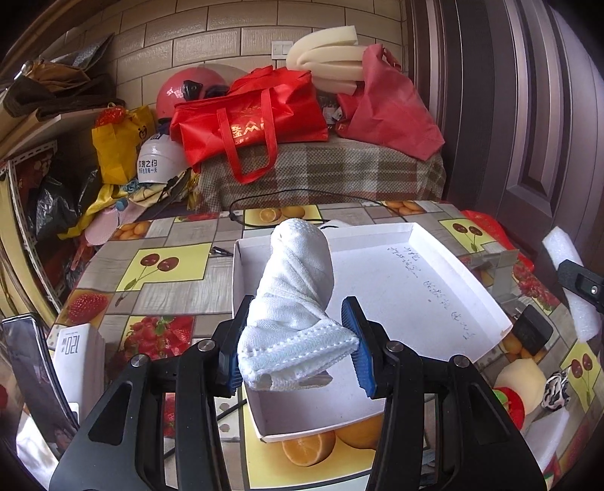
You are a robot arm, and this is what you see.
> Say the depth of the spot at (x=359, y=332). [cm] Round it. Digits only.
9
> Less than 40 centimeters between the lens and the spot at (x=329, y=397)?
Yes
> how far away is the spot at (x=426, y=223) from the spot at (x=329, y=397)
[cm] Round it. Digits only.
41
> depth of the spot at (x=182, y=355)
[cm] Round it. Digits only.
7
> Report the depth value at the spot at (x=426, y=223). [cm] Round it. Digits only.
44
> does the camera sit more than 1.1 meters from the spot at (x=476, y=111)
No
